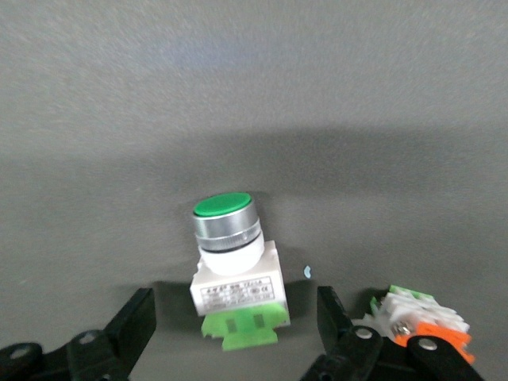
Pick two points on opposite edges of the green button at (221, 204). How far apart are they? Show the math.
Actual span ≈ 2.4 cm
Endpoints: (193, 211), (250, 197)
Span in pixels = √((250 − 193)² + (211 − 197)²) = 59 px
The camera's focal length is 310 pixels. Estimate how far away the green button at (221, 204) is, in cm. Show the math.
Distance = focal length × actual span / span in pixels = 310 × 2.4 / 59 = 12.6 cm
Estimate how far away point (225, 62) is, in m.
0.125
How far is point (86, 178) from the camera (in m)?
0.138
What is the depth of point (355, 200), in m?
0.143
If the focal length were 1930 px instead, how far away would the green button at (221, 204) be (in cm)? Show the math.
Distance = focal length × actual span / span in pixels = 1930 × 2.4 / 59 = 78.5 cm
